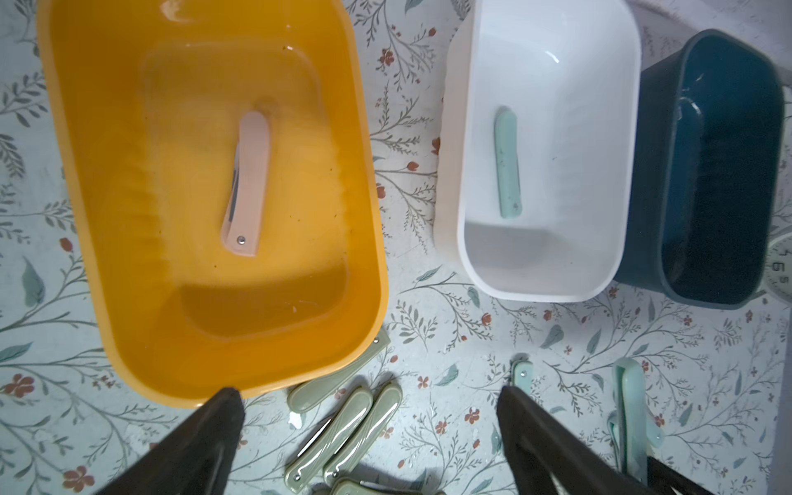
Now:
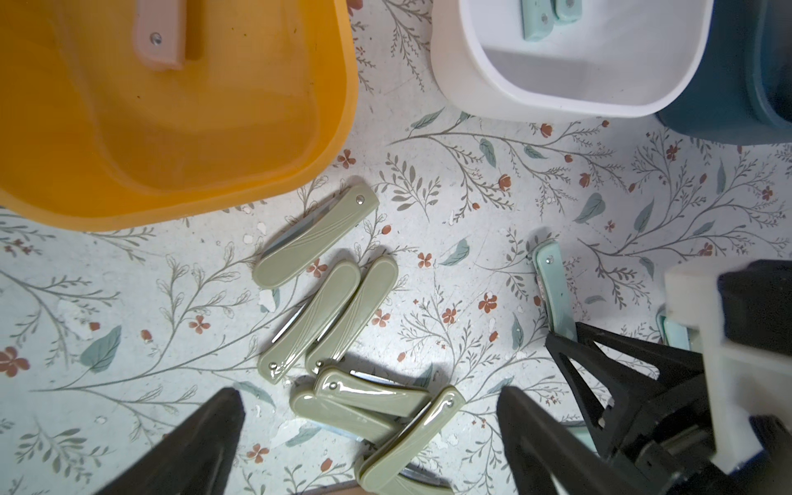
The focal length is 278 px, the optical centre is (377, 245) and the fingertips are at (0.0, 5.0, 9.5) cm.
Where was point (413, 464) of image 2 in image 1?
out of view
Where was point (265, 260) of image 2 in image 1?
[299, 390]
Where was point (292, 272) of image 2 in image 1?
[319, 400]
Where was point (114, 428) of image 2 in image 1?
out of view
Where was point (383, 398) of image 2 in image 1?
out of view
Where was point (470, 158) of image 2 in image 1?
[460, 301]
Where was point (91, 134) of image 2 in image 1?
[177, 298]
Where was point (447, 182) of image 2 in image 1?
[442, 320]
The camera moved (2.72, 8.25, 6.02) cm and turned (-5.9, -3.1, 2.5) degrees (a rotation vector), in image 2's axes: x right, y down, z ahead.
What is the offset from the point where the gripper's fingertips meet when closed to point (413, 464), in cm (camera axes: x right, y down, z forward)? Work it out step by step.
Match in image 1: out of view, so can't triangulate
Depth by eye ≈ 23.5 cm
Right of the camera ≈ 3.1 cm
Down from the camera ≈ 17.3 cm
From the fingertips = (right, down, depth) − fingertips = (3.1, 17.3, 23.5) − (0.0, 5.0, 9.5) = (3.1, 12.3, 14.0) cm
Between the fingers? no
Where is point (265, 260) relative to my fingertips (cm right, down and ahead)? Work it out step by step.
Match in image 1: (299, 390)
Lens distortion: small, but non-square pixels can throw off triangulation
Depth by eye ≈ 18.9 cm
Right of the camera = (x − centre x) × depth ÷ focal length = (265 − 377) × 18.9 ÷ 278 = -7.6 cm
Down from the camera = (y − centre y) × depth ÷ focal length = (260 − 245) × 18.9 ÷ 278 = 1.0 cm
From the fingertips = (right, down, depth) − fingertips = (-7.6, 1.0, 18.9) − (0.0, 5.0, 9.5) = (-7.6, -4.0, 9.4) cm
Between the fingers? no
